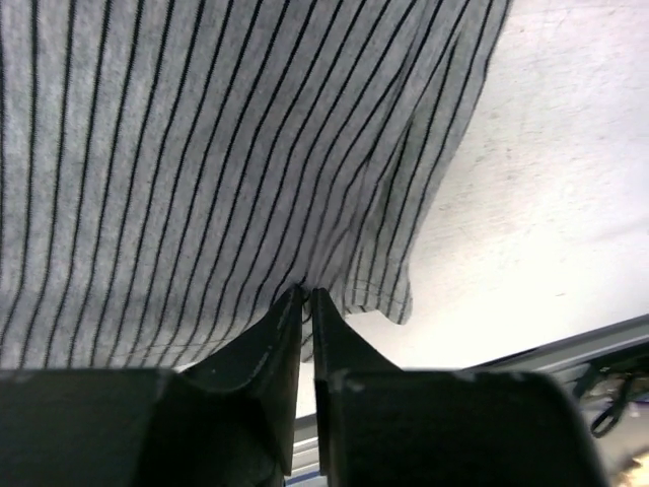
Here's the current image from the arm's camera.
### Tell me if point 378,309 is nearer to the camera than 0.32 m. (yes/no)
Yes.

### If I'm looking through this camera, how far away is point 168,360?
Seen from the camera, point 168,360 lies at a depth of 0.166 m.

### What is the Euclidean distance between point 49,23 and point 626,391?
Between point 49,23 and point 626,391, the distance is 0.460 m.

